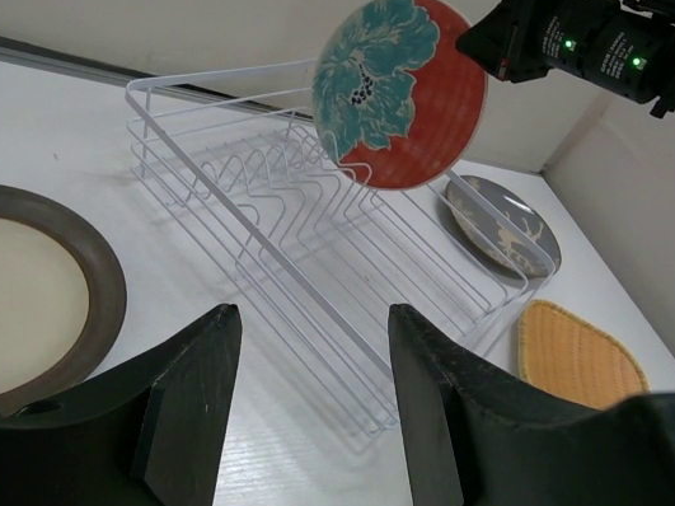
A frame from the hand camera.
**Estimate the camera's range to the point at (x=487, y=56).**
0.467 meters.

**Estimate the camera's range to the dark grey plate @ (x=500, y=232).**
0.782 meters.

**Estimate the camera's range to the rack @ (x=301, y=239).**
0.591 meters.

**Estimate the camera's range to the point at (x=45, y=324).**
0.385 meters.

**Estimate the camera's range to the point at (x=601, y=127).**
0.963 meters.

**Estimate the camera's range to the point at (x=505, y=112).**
0.896 meters.

